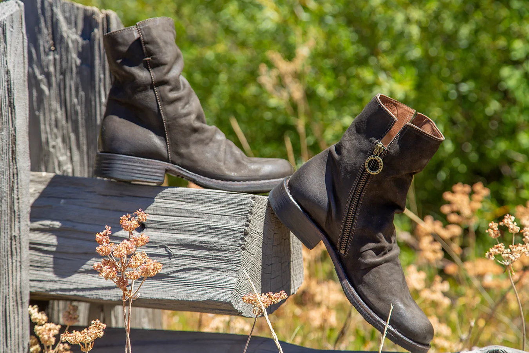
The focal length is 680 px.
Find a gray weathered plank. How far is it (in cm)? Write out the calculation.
Location: (175, 237)
Edge pixels: (31, 229), (300, 259)
Size in the image = √((300 - 31)² + (259 - 229)²) = 271 px
Physical size ≈ 37.3 cm
Depth = focal length × physical size / size in the image = 680 × 37.3 / 271 = 93.6 cm
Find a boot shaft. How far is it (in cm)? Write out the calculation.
Location: (366, 175)
Edge pixels: (328, 234), (412, 110)
Size in the image = √((412 - 328)² + (234 - 110)²) = 150 px
Physical size ≈ 19.5 cm
Depth = focal length × physical size / size in the image = 680 × 19.5 / 150 = 88.4 cm
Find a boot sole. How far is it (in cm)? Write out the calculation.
Location: (162, 168)
Edge pixels: (95, 163), (276, 185)
Size in the image = √((276 - 95)² + (185 - 163)²) = 182 px
Physical size ≈ 25.5 cm
Depth = focal length × physical size / size in the image = 680 × 25.5 / 182 = 95.3 cm
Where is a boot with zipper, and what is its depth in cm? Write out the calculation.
Location: (167, 121)
Edge pixels: (104, 36), (252, 192)
Size in the image = √((252 - 104)² + (192 - 36)²) = 215 px
Physical size ≈ 30.0 cm
Depth = focal length × physical size / size in the image = 680 × 30.0 / 215 = 94.9 cm
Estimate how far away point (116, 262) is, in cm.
79.2
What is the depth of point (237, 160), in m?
0.975
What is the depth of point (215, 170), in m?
0.961
